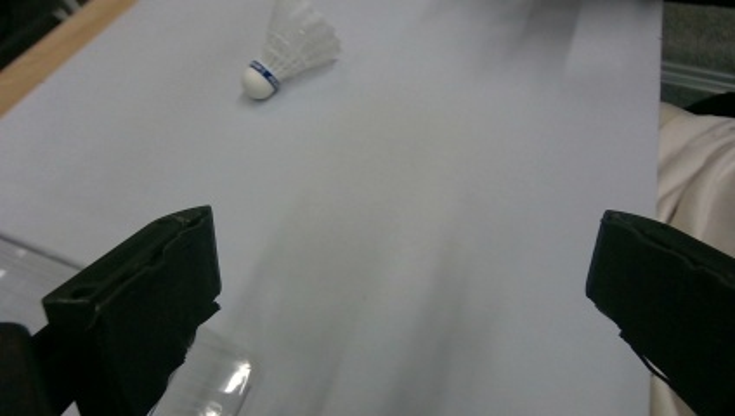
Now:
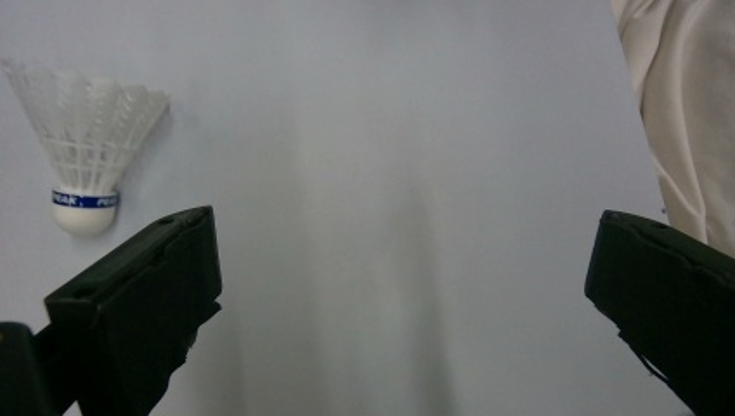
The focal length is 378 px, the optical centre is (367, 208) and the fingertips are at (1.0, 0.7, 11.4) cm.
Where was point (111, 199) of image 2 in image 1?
[276, 83]
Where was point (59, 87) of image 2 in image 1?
[297, 6]
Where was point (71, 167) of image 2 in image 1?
[271, 51]
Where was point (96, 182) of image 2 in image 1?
[277, 66]
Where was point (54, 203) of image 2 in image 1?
[249, 66]
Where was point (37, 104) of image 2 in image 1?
[280, 12]
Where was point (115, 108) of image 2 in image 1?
[314, 31]
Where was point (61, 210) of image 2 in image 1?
[250, 71]
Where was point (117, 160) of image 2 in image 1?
[294, 62]
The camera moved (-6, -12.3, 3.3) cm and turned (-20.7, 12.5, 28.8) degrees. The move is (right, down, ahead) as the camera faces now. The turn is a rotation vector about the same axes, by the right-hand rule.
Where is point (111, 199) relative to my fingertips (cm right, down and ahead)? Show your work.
In image 1: (276, 83)
Lens distortion: small
Corrected for the turn = (276, 83) rotated by (20.7, -12.5, -28.8) degrees = (49, -7)
Shift in y = -7 - 199 = -206 px
Pixels from centre = -7 - 208 = -215 px
Depth = (focal length * move down - pixels from centre * move ahead) / shift = (378 * (-12.3) - (-215) * 3.3) / (-206) = (-4649.4 - (-709.5)) / (-206) = -3939.9 / (-206) = 19.1 cm
Right of the camera ~ -13.1 cm
Down from the camera ~ -0.5 cm
Offset = (right, down, depth) - fingertips = (-13.1, -0.5, 19.1) - (1.0, 0.7, 11.4) = (-14.1, -1.2, 7.7) cm
Is that point where the fingertips would close? no
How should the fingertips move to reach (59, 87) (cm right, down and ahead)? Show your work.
In image 1: (297, 6)
Lens distortion: small
Corrected for the turn = (297, 6) rotated by (20.7, -12.5, -28.8) degrees = (-7, -137)
Shift in y = -137 - 87 = -224 px
Pixels from centre = -137 - 208 = -345 px
Depth = (focal length * move down - pixels from centre * move ahead) / shift = (378 * (-12.3) - (-345) * 3.3) / (-224) = (-4649.4 - (-1138.5)) / (-224) = -3510.9 / (-224) = 15.7 cm
Right of the camera ~ -13.0 cm
Down from the camera ~ -5.1 cm
Offset = (right, down, depth) - fingertips = (-13.0, -5.1, 15.7) - (1.0, 0.7, 11.4) = (-14.0, -5.8, 4.3) cm
Is that point where the fingertips would close? no
